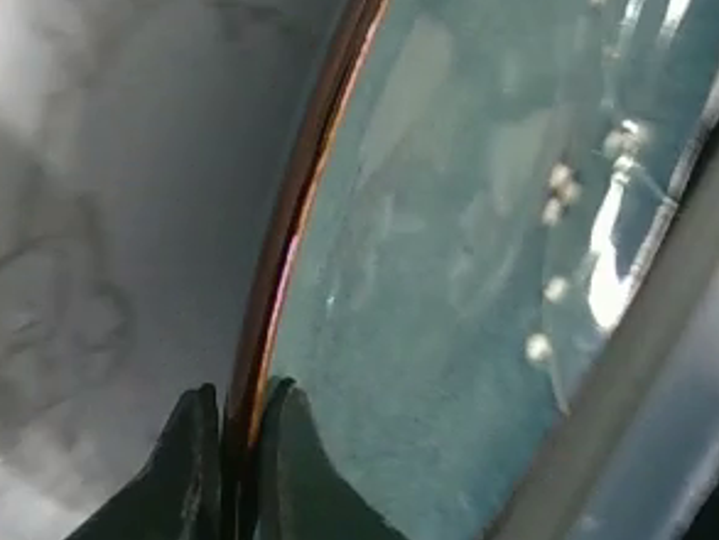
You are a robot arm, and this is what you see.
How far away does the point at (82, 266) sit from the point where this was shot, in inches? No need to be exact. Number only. 5
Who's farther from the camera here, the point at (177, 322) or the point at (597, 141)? point at (597, 141)
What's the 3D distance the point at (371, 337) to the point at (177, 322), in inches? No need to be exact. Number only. 2
